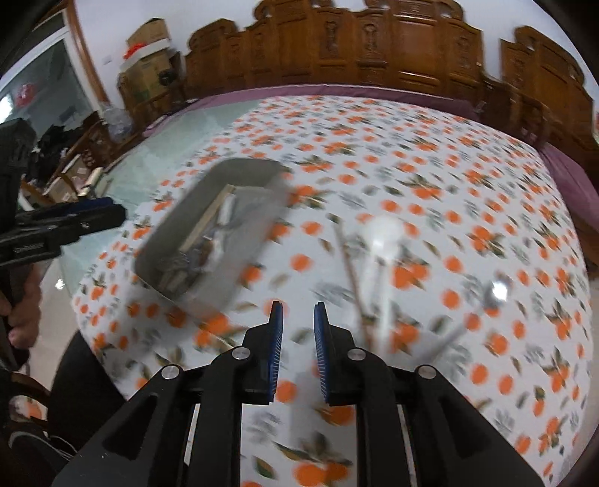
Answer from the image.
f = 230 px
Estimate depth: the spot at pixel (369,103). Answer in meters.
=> Roughly 0.497 meters.
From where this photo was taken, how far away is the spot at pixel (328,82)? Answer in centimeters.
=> Roughly 102.4 centimeters.
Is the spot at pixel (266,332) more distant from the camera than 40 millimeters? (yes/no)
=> yes
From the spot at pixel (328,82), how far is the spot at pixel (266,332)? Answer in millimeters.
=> Straight line: 1368 millimeters.
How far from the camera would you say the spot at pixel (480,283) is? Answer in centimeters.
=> 19.1 centimeters or so.
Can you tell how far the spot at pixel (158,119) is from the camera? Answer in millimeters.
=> 1299 millimeters from the camera.
